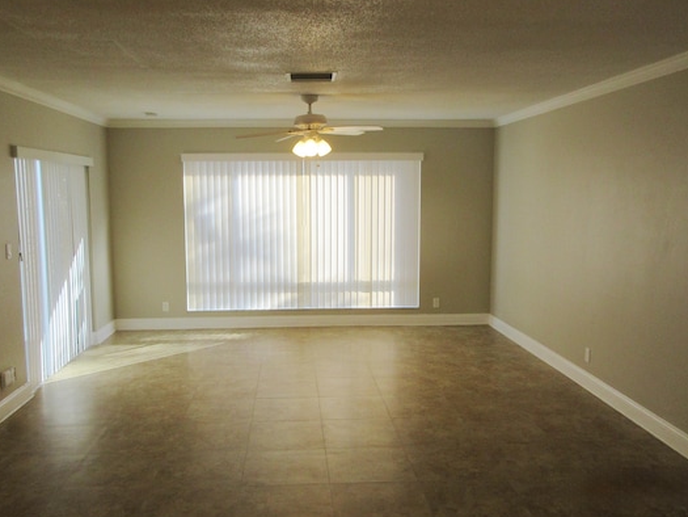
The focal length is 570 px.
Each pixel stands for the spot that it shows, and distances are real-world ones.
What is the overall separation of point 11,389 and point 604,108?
17.2ft

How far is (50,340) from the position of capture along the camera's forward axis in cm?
526

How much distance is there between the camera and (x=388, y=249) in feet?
23.9

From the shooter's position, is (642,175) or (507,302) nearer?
(642,175)

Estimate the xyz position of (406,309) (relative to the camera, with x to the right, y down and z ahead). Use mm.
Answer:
(809, 653, 7387)

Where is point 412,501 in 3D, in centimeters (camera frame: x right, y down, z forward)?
(38, 135, 317)

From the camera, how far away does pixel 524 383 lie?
5.16 metres

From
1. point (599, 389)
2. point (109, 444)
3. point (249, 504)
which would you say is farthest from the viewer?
point (599, 389)

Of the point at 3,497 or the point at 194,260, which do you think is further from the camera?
the point at 194,260

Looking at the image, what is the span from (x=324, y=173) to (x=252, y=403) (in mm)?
3395

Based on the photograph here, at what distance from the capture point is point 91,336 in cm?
627

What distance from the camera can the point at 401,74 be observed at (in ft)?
13.6

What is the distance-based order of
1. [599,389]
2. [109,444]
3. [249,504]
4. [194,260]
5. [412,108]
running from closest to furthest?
[249,504] < [109,444] < [599,389] < [412,108] < [194,260]

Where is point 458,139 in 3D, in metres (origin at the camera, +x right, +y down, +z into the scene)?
(1.42, -1.49, 7.18)

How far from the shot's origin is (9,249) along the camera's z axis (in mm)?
4344

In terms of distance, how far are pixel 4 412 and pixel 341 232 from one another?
418 cm

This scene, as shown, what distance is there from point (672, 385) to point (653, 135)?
171 centimetres

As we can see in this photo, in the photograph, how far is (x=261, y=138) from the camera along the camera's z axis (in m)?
6.89

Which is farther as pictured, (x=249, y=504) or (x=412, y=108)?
(x=412, y=108)

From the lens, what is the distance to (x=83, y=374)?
5322mm

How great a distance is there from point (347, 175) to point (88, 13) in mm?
4669

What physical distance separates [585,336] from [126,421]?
3.86 metres

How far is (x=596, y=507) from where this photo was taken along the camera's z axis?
10.4ft
